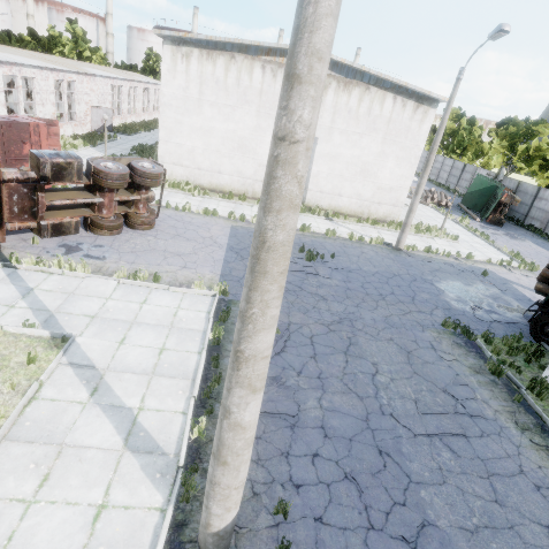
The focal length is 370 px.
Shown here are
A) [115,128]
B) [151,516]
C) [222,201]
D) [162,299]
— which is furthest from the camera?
[115,128]

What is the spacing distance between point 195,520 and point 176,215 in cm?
1516

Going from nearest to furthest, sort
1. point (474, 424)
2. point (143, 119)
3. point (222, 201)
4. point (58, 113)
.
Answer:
point (474, 424)
point (222, 201)
point (58, 113)
point (143, 119)

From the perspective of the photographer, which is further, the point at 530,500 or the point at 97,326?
the point at 97,326

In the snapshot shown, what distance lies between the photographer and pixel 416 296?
15.2m

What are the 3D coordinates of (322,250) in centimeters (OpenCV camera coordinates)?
(239, -116, 1805)

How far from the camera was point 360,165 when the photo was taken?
23949 millimetres

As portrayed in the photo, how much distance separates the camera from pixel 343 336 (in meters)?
11.3

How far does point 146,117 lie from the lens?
53851mm

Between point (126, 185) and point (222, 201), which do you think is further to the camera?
point (222, 201)

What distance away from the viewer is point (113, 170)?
13.7 metres

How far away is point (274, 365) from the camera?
9.43 m

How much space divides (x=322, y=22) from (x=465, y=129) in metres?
60.1

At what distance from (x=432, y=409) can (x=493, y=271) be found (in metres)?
14.6

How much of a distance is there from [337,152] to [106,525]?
2245 centimetres

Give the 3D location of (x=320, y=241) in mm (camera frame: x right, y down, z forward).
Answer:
(2449, -1734, 19396)

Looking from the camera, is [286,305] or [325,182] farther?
[325,182]

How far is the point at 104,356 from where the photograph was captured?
8575 mm

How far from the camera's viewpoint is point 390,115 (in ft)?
74.7

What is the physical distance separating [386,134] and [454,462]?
20389 mm

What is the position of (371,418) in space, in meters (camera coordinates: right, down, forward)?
(2.24, 3.32, 8.33)

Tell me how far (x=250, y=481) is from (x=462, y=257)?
1964 centimetres

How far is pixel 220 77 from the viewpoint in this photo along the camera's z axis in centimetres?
2164
